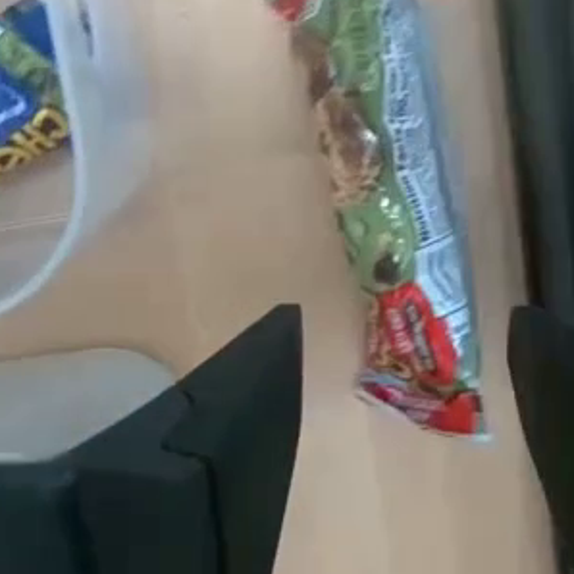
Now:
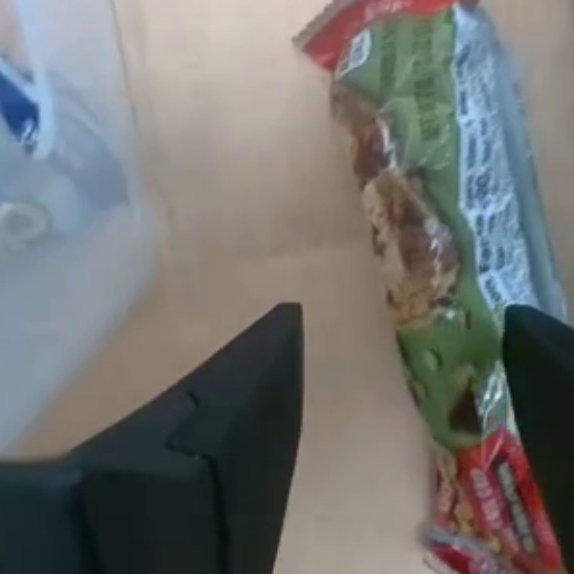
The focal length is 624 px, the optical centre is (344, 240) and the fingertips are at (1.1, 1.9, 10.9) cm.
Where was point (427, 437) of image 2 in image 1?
[357, 288]
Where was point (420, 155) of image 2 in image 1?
[356, 80]
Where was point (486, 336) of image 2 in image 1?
[402, 215]
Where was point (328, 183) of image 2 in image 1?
[288, 102]
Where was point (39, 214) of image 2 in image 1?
[69, 120]
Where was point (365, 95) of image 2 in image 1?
[316, 38]
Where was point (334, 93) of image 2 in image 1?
[293, 36]
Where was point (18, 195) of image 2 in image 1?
[51, 104]
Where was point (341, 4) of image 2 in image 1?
out of view
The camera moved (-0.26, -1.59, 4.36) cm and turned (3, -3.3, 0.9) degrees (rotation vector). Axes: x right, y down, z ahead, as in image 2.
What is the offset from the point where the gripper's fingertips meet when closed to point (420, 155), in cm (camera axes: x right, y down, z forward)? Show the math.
In image 1: (356, 80)
Lens distortion: small
With the camera's turn undone = (356, 80) rotated by (-3, 3.3, -0.9) degrees = (389, 114)
Shift in y = 114 - 155 = -41 px
Pixels from centre = 114 - 240 = -126 px
Depth = (focal length * move down - pixels from centre * move ahead) / shift = (624 * (-1.59) - (-126) * 4.36) / (-41) = (-992.16 - (-549.36)) / (-41) = -442.8 / (-41) = 10.8 cm
Right of the camera = (x - centre x) * depth / focal length = (420 - 344) * 10.8 / 624 = 1.3 cm
Down from the camera = (y - centre y) * depth / focal length = (155 - 240) * 10.8 / 624 = -1.5 cm
From the fingertips = (right, down, depth) - fingertips = (1.3, -1.5, 10.8) - (1.1, 1.9, 10.9) = (0.2, -3.4, -0.1) cm
Between the fingers? no
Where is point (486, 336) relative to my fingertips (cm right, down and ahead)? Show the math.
In image 1: (402, 215)
Lens distortion: small
With the camera's turn undone = (402, 215) rotated by (-3, 3.3, -0.9) degrees = (438, 246)
Shift in y = 246 - 336 = -90 px
Pixels from centre = 246 - 240 = 6 px
Depth = (focal length * move down - pixels from centre * move ahead) / shift = (624 * (-1.59) - 6 * 4.36) / (-90) = (-992.16 - 26.16) / (-90) = -1018.32 / (-90) = 11.3 cm
Right of the camera = (x - centre x) * depth / focal length = (486 - 344) * 11.3 / 624 = 2.6 cm
Down from the camera = (y - centre y) * depth / focal length = (336 - 240) * 11.3 / 624 = 1.7 cm
From the fingertips = (right, down, depth) - fingertips = (2.6, 1.7, 11.3) - (1.1, 1.9, 10.9) = (1.5, -0.2, 0.4) cm
Between the fingers? yes
